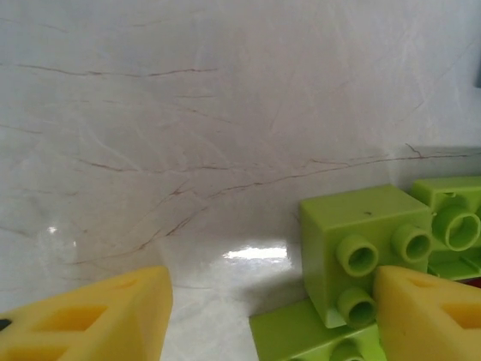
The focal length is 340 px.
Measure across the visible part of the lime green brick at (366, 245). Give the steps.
Real size ≈ 3.7 cm
Opposite edges: (364, 189), (370, 322)
Apparent size = √((370 - 364)² + (322 - 189)²) = 133 px
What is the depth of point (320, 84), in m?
0.093
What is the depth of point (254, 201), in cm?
9.8
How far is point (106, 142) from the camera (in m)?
0.084
